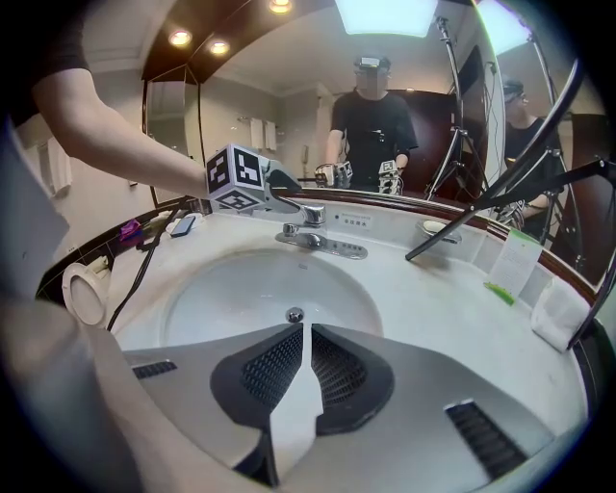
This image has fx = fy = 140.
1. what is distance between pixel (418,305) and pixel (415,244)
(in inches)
8.1 inches
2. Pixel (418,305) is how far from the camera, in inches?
7.8 inches
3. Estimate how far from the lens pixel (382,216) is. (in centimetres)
35.6 centimetres
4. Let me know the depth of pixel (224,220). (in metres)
0.630 metres
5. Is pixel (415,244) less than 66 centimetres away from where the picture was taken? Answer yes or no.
yes
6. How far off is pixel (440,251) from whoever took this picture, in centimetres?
30.9 centimetres
